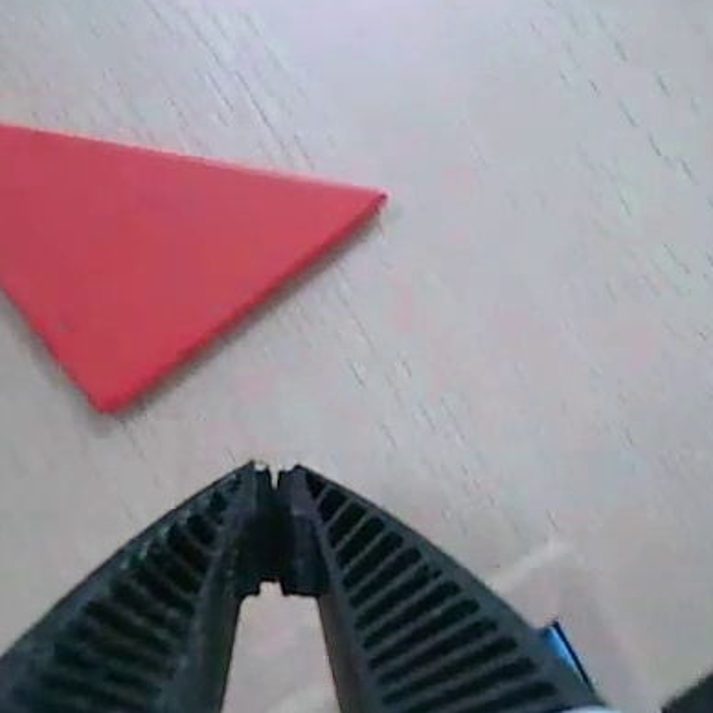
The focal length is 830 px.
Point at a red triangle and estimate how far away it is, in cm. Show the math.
Pixel: (124, 254)
Edge pixels: (80, 389), (124, 145)
Apparent span = √((124 - 80)² + (389 - 145)²) = 248 px
Actual span ≈ 4.9 cm
Depth = focal length · actual span / apparent span = 830 · 4.9 / 248 = 16.4 cm
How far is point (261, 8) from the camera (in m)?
0.172
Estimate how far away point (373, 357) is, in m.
0.170
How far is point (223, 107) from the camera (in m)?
0.171
